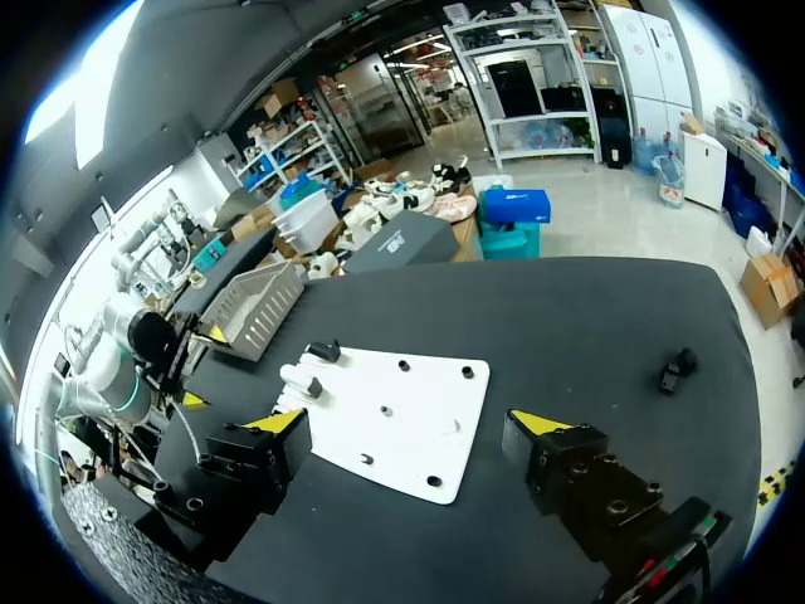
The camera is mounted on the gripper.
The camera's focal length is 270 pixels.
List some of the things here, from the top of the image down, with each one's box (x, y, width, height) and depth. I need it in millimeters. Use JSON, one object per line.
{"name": "cardboard box", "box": [355, 159, 39, 22], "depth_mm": 2652}
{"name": "blue box", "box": [484, 189, 67, 34], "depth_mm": 1156}
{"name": "cardboard box", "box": [231, 205, 44, 37], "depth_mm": 2055}
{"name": "dark gray box", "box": [343, 210, 116, 63], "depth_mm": 803}
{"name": "gray plastic basket", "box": [200, 262, 103, 99], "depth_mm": 696}
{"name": "small black plastic part", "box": [308, 340, 33, 22], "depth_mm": 356}
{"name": "white plastic board", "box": [277, 347, 212, 158], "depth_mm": 270}

